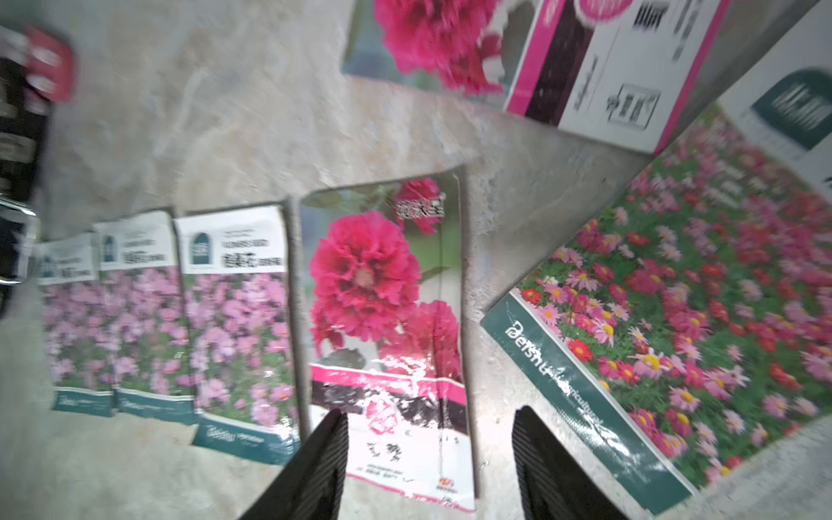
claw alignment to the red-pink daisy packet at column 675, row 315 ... 4 inches right / 0 inches up
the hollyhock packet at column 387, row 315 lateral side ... Left
